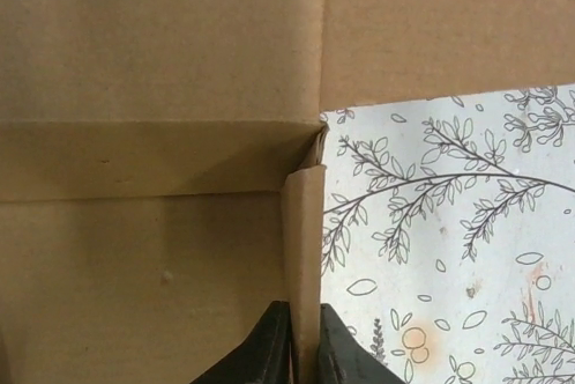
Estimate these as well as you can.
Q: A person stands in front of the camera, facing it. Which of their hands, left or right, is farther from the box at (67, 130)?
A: left
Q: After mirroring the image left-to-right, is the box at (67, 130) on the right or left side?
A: right
